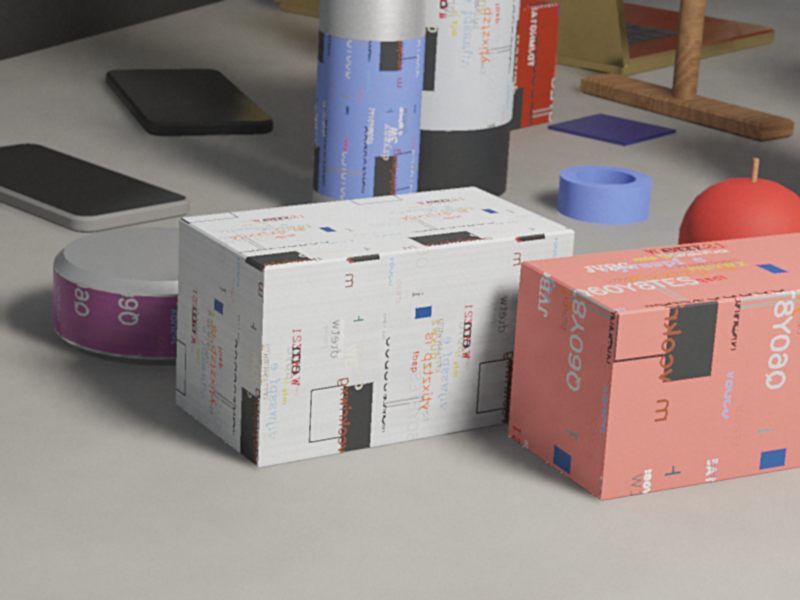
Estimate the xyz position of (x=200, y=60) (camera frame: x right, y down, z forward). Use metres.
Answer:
(-0.139, -0.167, 1.375)

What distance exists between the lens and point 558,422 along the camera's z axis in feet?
2.273

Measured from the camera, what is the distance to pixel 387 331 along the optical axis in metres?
0.697

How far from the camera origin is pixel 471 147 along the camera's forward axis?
103.3 cm

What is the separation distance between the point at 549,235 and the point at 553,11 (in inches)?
20.40

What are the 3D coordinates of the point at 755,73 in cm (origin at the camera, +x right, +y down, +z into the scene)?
(25.8, -16.4, 143.5)

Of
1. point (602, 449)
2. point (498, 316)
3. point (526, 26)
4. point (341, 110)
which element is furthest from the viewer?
point (526, 26)

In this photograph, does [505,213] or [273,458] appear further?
[505,213]

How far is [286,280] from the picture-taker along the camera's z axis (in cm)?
66.9

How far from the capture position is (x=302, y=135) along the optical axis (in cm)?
117.3

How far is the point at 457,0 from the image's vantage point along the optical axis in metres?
1.005

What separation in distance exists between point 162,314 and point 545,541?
203mm

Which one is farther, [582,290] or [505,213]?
[505,213]

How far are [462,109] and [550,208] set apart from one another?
0.233 ft

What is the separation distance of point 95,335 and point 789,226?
307 mm

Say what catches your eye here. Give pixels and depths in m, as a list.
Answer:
- phone (187, 102): 1.205 m
- box (353, 320): 0.688 m

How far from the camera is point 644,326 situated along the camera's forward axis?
65.9 cm

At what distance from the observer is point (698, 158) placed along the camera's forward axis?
1168 millimetres
